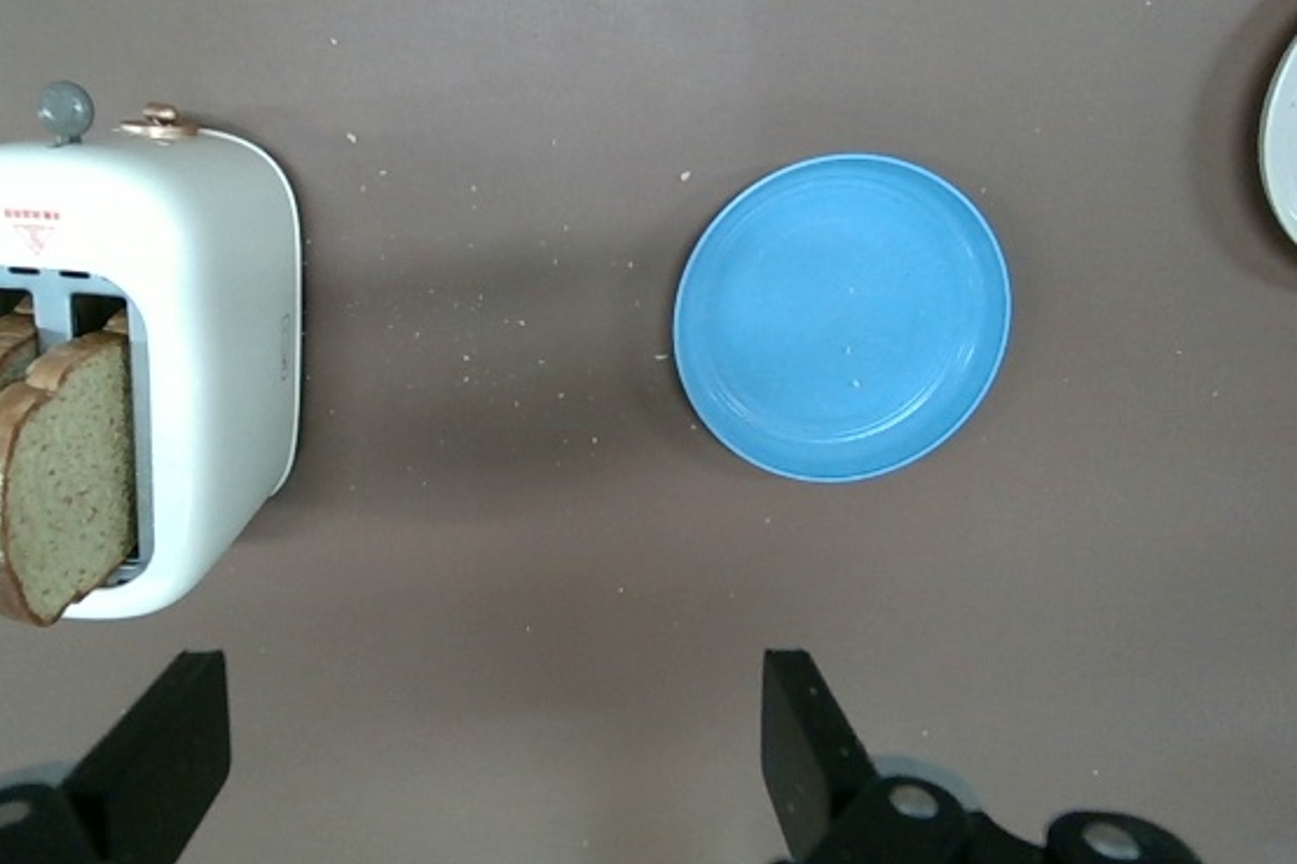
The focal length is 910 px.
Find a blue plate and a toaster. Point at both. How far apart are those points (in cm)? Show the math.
Blue plate: at (841, 314), depth ≈ 54.8 cm
Toaster: at (160, 221), depth ≈ 38.7 cm
Offset in the image plane ≈ 34.4 cm
Depth offset = 54.8 - 38.7 = 16.1 cm
Straight-line distance = √(offset in the image plane² + depth offset²) = √(34.4² + 16.1²) = 38.0 cm
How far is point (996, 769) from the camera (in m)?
0.632
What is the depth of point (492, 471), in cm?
58.2
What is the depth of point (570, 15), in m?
0.514
